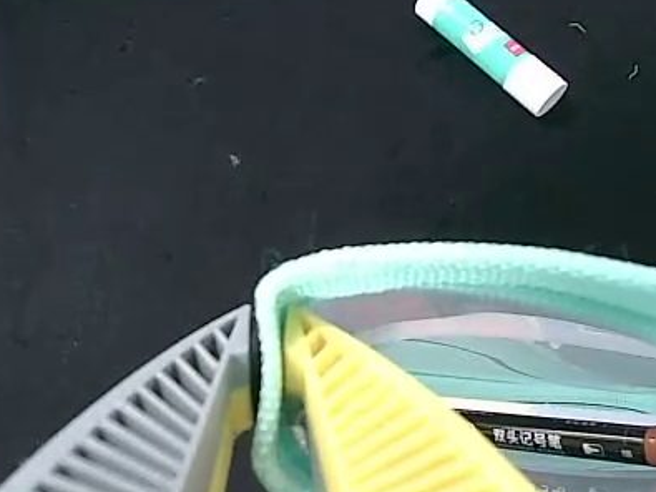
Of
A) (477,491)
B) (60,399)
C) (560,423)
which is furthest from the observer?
(60,399)

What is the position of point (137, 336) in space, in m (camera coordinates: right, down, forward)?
(-0.071, 0.034, 0.282)

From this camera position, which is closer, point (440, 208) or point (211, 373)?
point (211, 373)

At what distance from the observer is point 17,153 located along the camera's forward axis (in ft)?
0.965

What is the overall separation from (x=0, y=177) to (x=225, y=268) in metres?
0.097

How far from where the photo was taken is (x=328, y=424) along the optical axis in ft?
0.355

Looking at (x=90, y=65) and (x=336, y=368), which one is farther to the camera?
(x=90, y=65)

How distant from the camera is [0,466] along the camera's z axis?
275mm

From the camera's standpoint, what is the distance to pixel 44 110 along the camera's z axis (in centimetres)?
29.7

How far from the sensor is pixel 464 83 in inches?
11.65

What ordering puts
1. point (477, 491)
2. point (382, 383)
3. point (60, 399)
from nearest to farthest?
point (477, 491) → point (382, 383) → point (60, 399)

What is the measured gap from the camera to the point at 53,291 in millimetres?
285

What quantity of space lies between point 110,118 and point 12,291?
7.6 cm

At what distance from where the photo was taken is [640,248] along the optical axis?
284mm

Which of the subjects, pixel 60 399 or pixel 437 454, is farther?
pixel 60 399

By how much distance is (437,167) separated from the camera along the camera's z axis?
0.290 m

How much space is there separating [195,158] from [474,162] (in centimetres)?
10.8

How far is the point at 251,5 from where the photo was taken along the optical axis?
0.303 meters

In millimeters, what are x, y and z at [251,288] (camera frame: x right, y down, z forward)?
(-29, 16, 283)

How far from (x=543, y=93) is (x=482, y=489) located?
0.221m

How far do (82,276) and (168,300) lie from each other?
35 mm

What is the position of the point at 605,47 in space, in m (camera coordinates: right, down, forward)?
(0.109, -0.078, 0.297)

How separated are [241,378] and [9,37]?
239 mm
